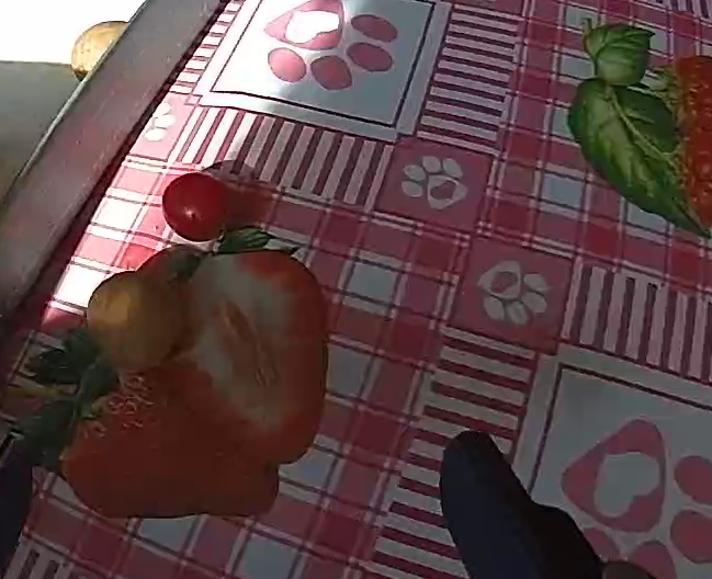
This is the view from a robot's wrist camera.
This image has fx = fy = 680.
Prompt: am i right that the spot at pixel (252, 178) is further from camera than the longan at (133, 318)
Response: Yes.

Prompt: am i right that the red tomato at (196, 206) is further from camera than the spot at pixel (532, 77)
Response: No.

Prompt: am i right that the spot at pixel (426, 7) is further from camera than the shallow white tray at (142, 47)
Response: Yes.

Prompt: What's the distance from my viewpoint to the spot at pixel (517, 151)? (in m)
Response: 0.197 m.

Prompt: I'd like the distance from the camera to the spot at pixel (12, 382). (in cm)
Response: 17.2 cm.

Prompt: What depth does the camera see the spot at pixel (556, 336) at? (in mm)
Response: 172 mm.

